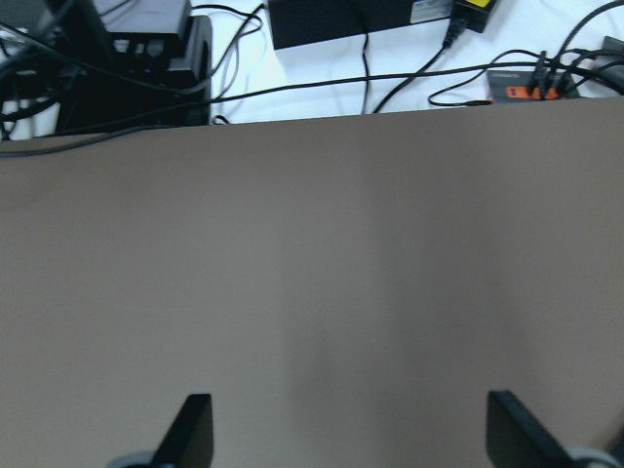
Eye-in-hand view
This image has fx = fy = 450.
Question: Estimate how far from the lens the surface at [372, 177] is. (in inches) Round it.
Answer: 16 in

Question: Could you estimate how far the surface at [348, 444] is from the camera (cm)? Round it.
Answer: 31 cm

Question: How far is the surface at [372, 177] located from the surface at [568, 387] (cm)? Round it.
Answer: 22 cm

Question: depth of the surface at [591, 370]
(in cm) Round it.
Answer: 31 cm

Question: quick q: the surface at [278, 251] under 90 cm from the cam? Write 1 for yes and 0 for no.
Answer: 1

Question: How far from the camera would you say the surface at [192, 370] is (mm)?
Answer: 338 mm

